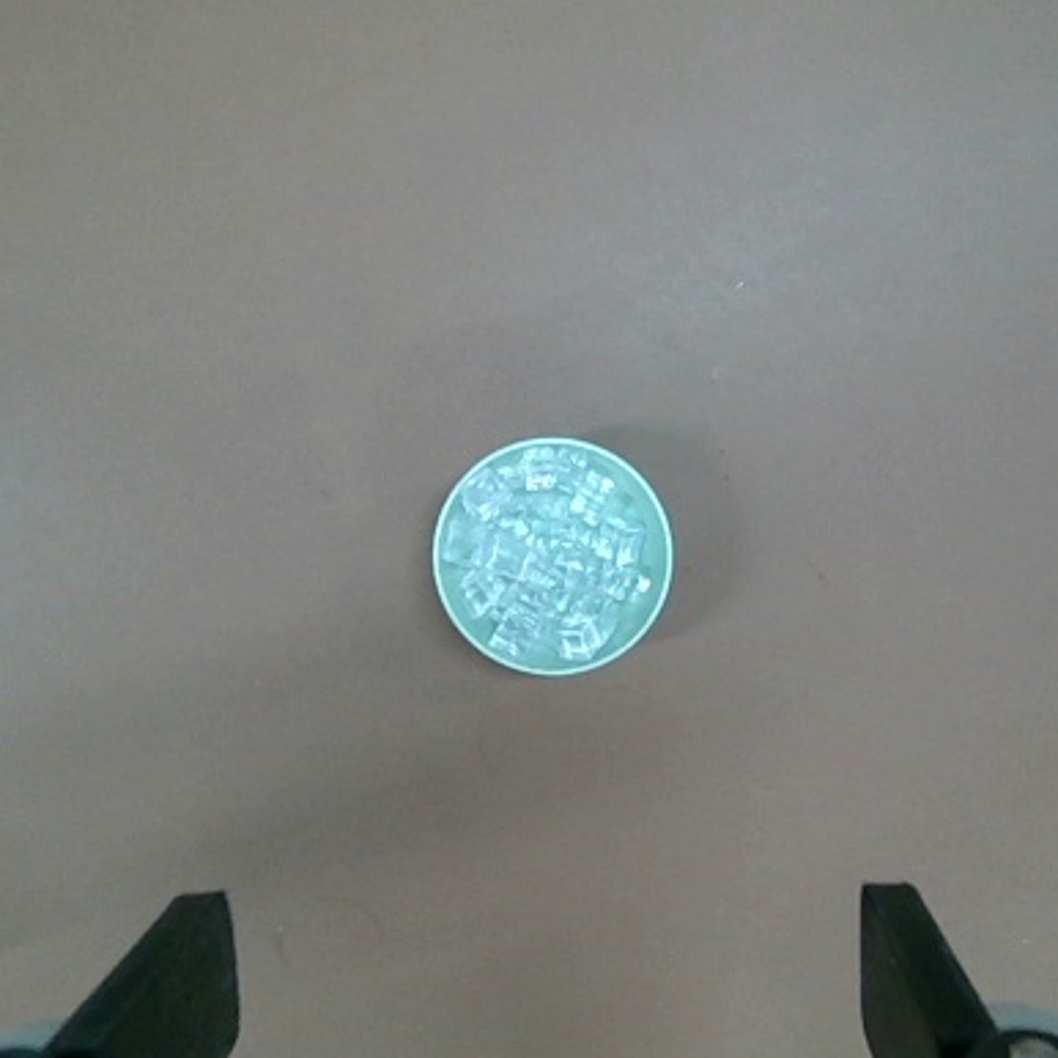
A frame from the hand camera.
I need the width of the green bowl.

13.5 cm

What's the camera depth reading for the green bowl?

61.2 cm

